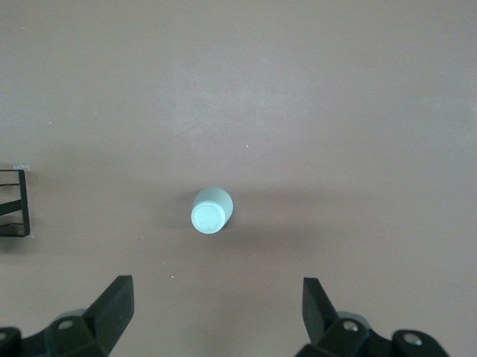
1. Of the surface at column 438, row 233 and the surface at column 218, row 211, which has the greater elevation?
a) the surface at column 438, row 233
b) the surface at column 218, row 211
b) the surface at column 218, row 211
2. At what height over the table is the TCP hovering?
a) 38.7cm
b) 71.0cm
a) 38.7cm
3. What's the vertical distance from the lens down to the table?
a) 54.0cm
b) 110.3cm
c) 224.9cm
a) 54.0cm
